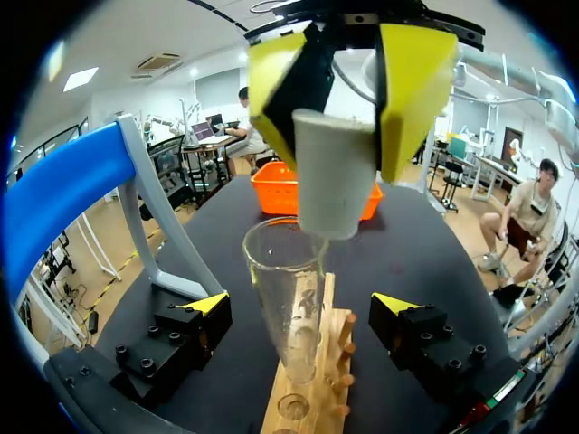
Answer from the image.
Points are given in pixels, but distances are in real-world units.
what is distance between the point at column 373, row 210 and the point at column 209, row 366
My estimate is 423 millimetres.
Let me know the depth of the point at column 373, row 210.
The point at column 373, row 210 sits about 411 millimetres away.
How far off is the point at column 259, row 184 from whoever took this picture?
Maybe 403 millimetres.
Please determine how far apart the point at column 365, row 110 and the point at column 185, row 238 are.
I get 4927 millimetres.
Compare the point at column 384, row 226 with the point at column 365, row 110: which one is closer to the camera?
The closer one is the point at column 384, row 226.
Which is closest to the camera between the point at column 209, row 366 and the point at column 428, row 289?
the point at column 209, row 366
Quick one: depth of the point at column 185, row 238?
Around 198 millimetres.
